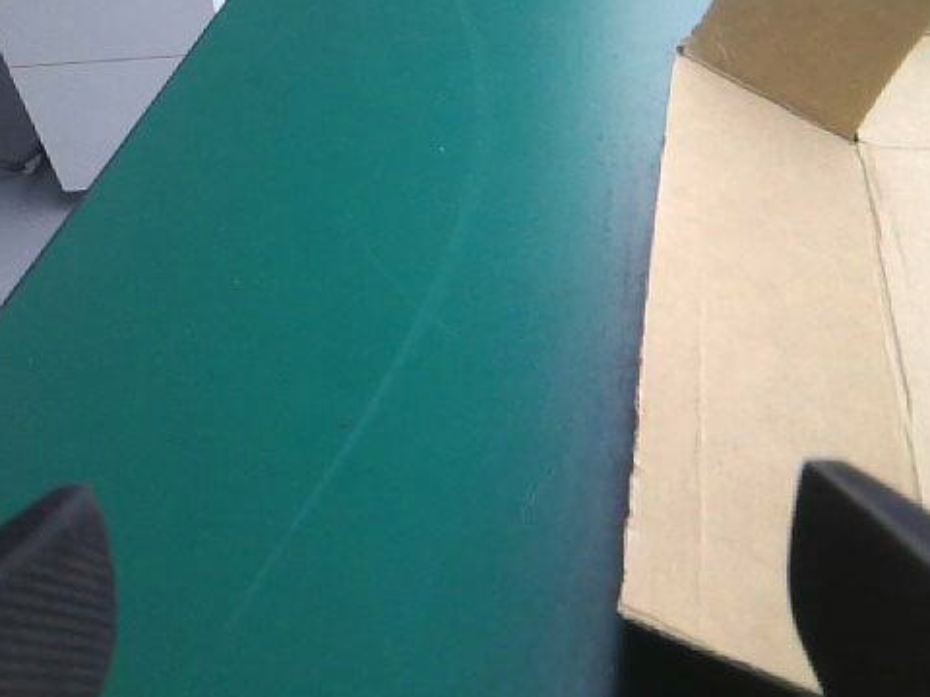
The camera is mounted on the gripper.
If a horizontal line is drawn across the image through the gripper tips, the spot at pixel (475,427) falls above it.
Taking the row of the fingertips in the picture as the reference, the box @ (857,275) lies above it.
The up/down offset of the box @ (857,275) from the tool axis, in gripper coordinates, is 5.7 cm down.
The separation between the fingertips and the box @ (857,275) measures 31.0 cm.
